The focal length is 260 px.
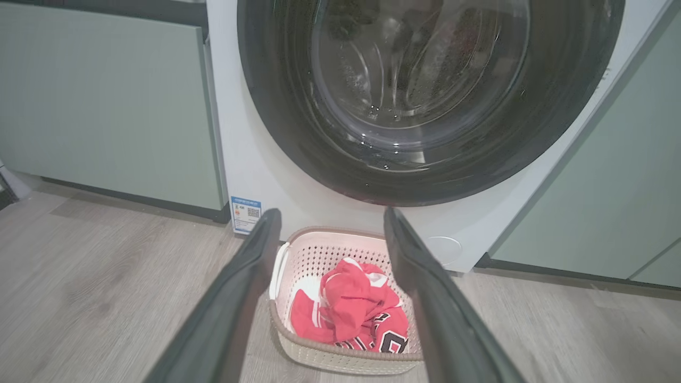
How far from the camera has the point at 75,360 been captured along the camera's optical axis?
1.381 ft

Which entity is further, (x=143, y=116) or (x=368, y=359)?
(x=143, y=116)

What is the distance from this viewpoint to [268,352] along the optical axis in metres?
0.487

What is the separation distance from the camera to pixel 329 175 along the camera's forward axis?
0.470 m

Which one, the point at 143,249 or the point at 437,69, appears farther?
the point at 143,249

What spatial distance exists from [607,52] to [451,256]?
1.528 feet

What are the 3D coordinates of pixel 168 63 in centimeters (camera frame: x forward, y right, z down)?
(42.1, -28.6, -23.2)

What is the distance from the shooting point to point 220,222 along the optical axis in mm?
701

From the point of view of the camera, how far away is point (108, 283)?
0.539 m

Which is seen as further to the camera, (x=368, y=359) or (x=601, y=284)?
(x=601, y=284)

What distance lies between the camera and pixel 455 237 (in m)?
0.593

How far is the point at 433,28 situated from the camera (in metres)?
0.371

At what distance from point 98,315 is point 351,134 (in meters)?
0.603

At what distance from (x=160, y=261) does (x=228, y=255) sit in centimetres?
15.1

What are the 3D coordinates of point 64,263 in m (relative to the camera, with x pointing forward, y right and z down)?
(0.555, -0.625, 0.137)

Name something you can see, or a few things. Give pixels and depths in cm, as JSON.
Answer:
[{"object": "jersey", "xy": [351, 308], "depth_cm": 43.3}, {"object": "door", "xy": [420, 85], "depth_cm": 42.6}]

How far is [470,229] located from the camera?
57.2 cm

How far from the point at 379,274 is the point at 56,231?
0.793 m
